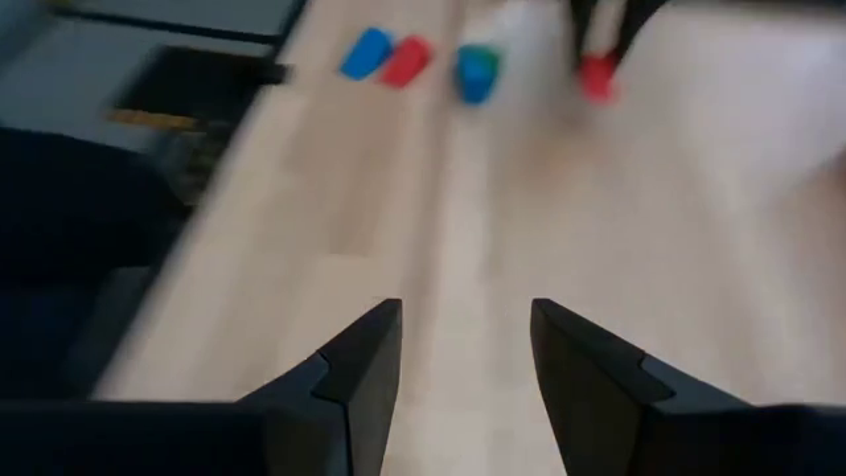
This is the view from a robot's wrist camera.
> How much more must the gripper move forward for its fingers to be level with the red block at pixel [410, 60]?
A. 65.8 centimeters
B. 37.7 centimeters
B
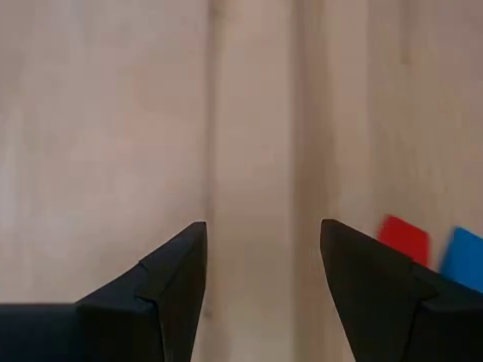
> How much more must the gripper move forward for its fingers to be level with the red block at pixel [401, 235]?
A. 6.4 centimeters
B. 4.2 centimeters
A
